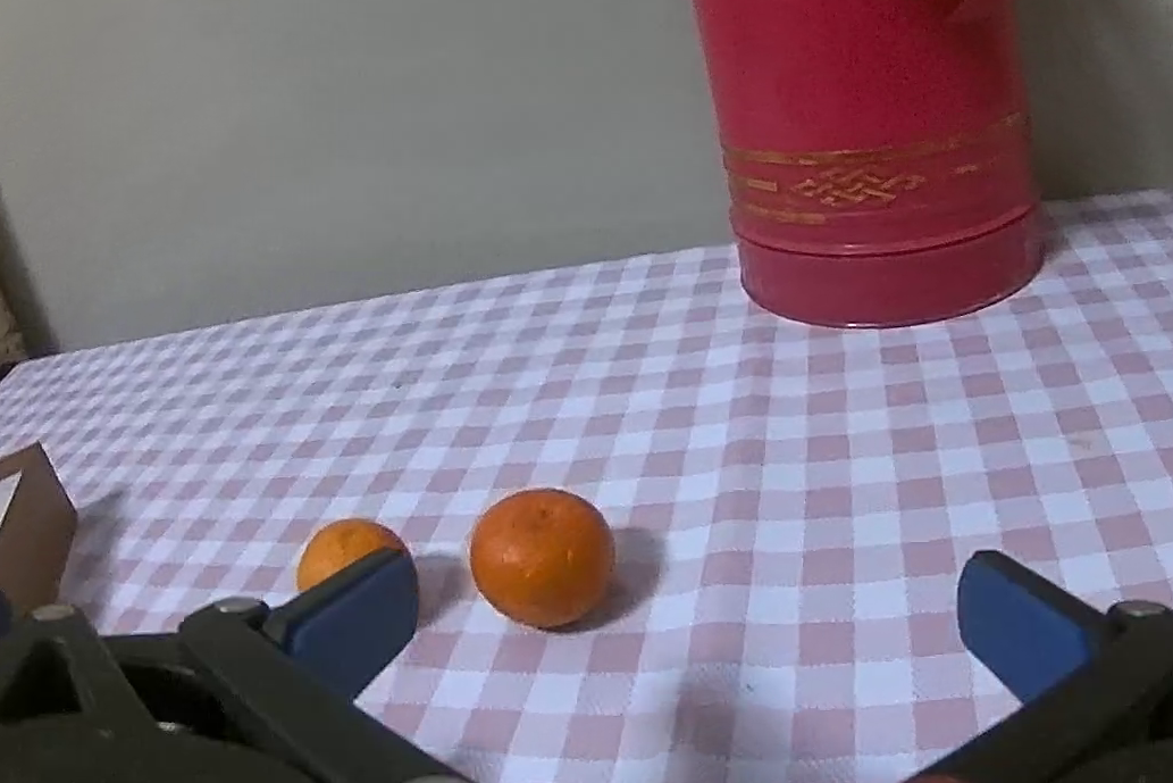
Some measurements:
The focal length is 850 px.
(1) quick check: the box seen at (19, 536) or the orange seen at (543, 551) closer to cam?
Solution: the orange
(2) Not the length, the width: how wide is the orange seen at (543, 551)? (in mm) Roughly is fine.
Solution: 41 mm
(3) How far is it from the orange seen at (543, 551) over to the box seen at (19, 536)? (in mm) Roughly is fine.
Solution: 254 mm
